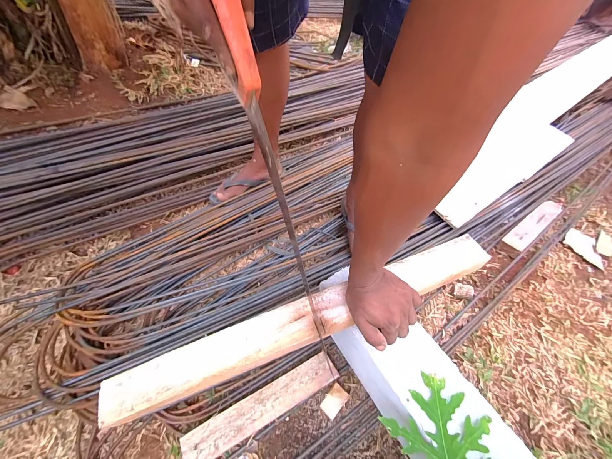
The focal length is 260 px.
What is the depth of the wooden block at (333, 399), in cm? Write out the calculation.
Edge pixels: (343, 388), (324, 413)
Physical size ≈ 6.4 cm
Apparent size = √((343 − 324)² + (413 − 388)²) = 31 px
Distance = focal length × physical size ÷ apparent size = 260 × 6.4 ÷ 31 = 53.7 cm
